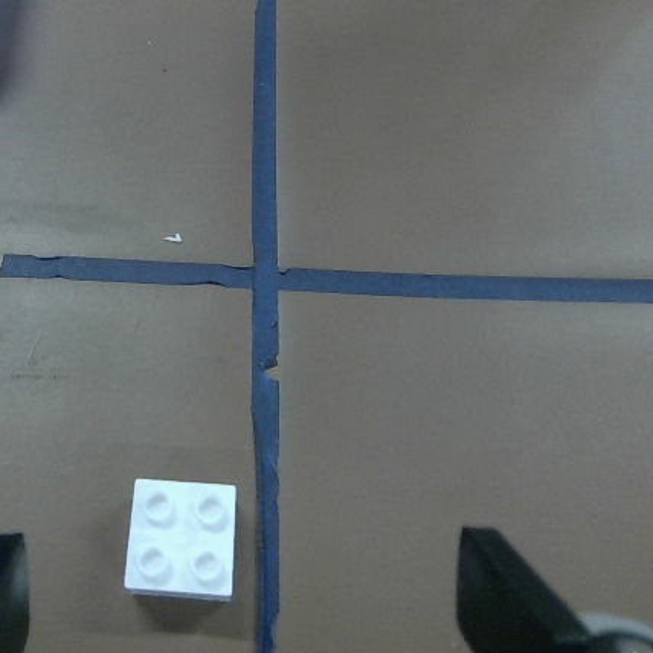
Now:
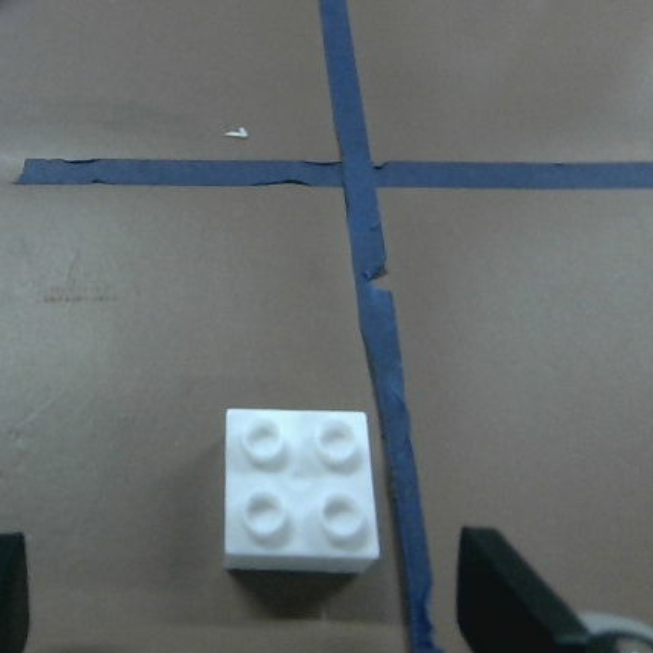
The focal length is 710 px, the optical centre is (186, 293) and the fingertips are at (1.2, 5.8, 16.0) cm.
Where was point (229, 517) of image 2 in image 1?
[129, 561]
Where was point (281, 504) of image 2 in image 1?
[166, 553]
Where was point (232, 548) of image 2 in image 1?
[129, 583]
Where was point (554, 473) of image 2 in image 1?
[380, 532]
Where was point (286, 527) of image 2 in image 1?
[168, 570]
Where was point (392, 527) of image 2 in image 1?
[255, 568]
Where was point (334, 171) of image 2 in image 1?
[247, 275]
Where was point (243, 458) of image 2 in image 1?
[143, 517]
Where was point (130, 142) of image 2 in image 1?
[87, 243]
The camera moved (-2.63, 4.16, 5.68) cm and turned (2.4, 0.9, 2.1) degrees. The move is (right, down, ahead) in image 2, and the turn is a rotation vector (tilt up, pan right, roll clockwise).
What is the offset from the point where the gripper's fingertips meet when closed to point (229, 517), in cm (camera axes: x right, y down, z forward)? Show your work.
Same point in image 1: (129, 561)
Lens distortion: small
Without the rotation = (129, 561) rotated by (-2.4, -0.9, -2.1) degrees = (127, 598)
Shift in x = 127 - 229 = -102 px
Pixels from centre = 127 - 186 = -59 px
Depth = (focal length * move right - pixels from centre * move ahead) / shift = (710 * (-2.63) - (-59) * 5.68) / (-102) = (-1867.3 - (-335.12)) / (-102) = -1532.18 / (-102) = 15.0 cm
Right of the camera = (x - centre x) * depth / focal length = (229 - 186) * 15.0 / 710 = 0.9 cm
Down from the camera = (y - centre y) * depth / focal length = (517 - 293) * 15.0 / 710 = 4.7 cm
From the fingertips = (right, down, depth) - fingertips = (0.9, 4.7, 15.0) - (1.2, 5.8, 16.0) = (-0.3, -1.1, -1.0) cm
Is that point where the fingertips would close? maybe
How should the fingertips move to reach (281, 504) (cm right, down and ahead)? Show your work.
Same point in image 1: (166, 553)
Lens distortion: small
Without the rotation = (166, 553) rotated by (-2.4, -0.9, -2.1) degrees = (165, 588)
Shift in x = 165 - 281 = -116 px
Pixels from centre = 165 - 186 = -21 px
Depth = (focal length * move right - pixels from centre * move ahead) / shift = (710 * (-2.63) - (-21) * 5.68) / (-116) = (-1867.3 - (-119.28)) / (-116) = -1748.02 / (-116) = 15.1 cm
Right of the camera = (x - centre x) * depth / focal length = (281 - 186) * 15.1 / 710 = 2.0 cm
Down from the camera = (y - centre y) * depth / focal length = (504 - 293) * 15.1 / 710 = 4.5 cm
From the fingertips = (right, down, depth) - fingertips = (2.0, 4.5, 15.1) - (1.2, 5.8, 16.0) = (0.8, -1.3, -0.9) cm
Is that point where the fingertips would close? maybe
